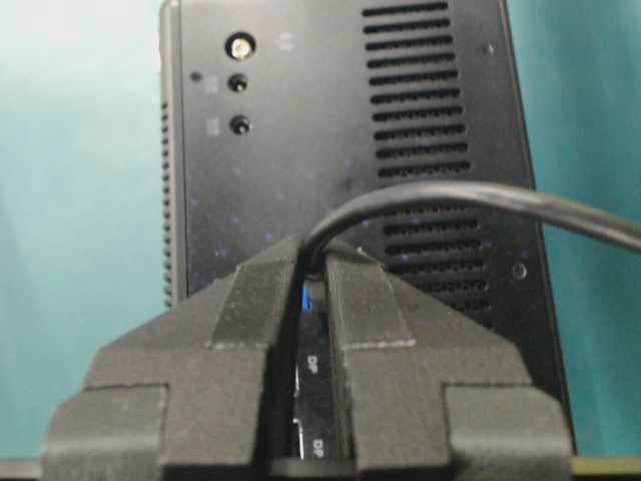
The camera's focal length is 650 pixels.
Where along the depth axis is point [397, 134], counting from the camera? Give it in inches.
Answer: The depth is 8.1 inches.
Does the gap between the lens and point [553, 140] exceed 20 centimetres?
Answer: Yes.
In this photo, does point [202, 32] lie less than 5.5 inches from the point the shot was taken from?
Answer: No.
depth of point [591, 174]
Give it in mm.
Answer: 389 millimetres from the camera.
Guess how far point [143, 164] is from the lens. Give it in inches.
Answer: Estimated at 15.4 inches.
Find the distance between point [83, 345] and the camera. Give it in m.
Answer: Maybe 0.383 metres.
